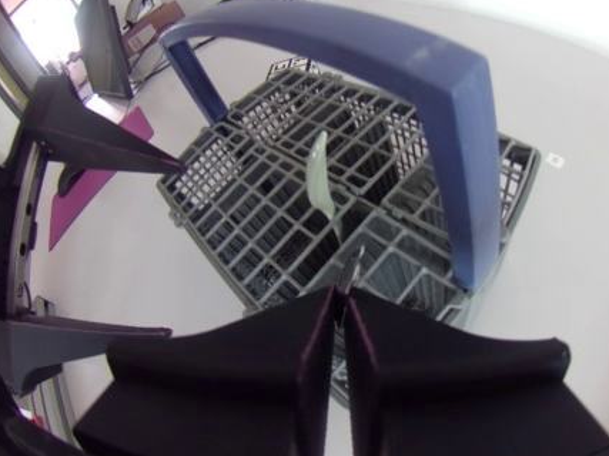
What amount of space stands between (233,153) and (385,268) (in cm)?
13.4

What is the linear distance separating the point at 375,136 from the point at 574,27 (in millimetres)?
450

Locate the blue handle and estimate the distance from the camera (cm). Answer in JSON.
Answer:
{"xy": [442, 124], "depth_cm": 6.0}

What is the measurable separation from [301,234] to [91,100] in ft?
4.542

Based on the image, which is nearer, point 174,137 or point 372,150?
point 372,150

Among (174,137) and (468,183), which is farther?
(174,137)

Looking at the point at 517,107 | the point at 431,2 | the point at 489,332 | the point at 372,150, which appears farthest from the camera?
the point at 431,2

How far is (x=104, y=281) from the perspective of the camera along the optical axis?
39.8 cm

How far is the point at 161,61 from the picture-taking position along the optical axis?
889 mm

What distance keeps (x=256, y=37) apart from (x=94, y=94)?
1450mm

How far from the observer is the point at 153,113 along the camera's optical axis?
2.109 feet

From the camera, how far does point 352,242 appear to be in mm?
138

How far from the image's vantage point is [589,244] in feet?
0.620

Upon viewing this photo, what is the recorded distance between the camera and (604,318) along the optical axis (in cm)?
15.7

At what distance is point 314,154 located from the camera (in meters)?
0.123

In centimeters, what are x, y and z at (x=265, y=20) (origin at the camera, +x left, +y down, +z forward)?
(1.3, -6.1, 8.2)

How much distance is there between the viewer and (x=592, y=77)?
0.862 feet

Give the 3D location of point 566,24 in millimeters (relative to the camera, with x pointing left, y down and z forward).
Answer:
(-392, -310, 297)
